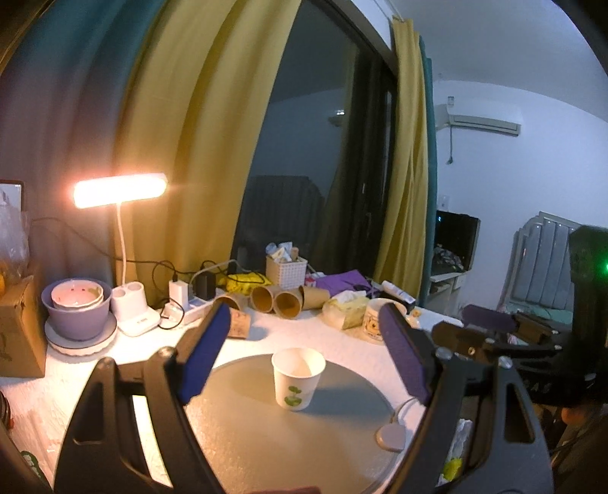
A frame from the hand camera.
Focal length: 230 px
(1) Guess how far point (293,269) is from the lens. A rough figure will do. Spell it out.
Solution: sixty-eight centimetres
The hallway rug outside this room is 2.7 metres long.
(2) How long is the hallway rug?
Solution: 2.7 metres
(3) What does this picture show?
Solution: A robot gripper is reaching over a cluttered white table with a paper cup on a round mat, a lit lamp, and curtains and a window behind.
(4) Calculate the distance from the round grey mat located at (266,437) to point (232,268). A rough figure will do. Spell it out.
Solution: fifty-two centimetres
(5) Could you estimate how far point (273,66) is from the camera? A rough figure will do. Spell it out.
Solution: forty-six centimetres
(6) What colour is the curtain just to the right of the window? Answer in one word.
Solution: Yellow
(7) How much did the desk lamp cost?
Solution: The photo can't tell me that.
